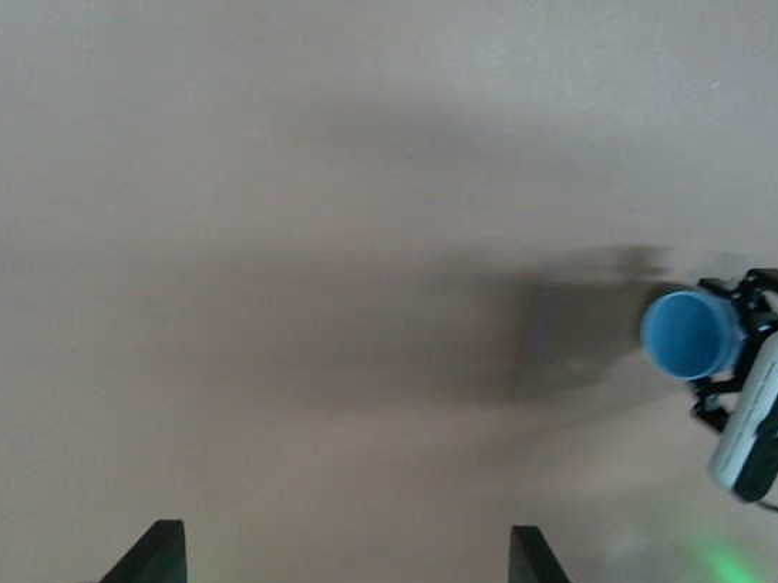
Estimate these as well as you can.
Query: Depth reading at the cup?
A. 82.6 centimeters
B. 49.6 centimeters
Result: B.
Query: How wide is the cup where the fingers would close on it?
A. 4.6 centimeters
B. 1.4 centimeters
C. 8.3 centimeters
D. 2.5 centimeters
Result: C.
